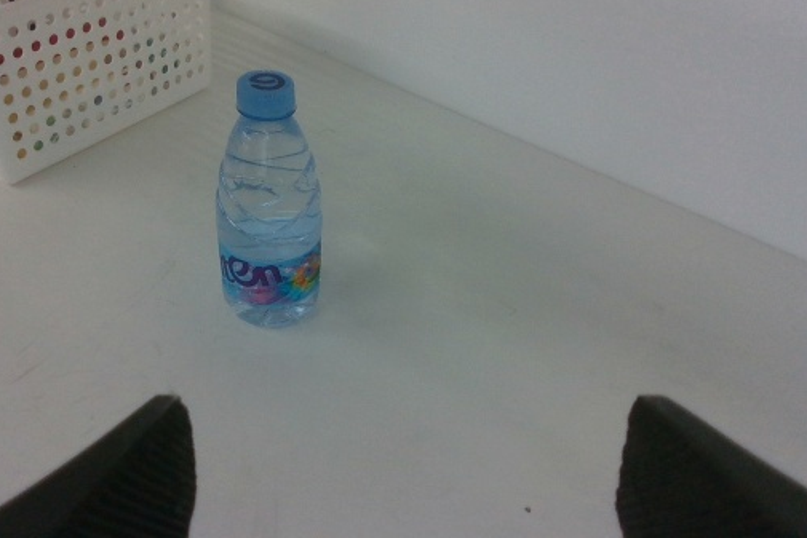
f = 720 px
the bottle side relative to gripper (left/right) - left
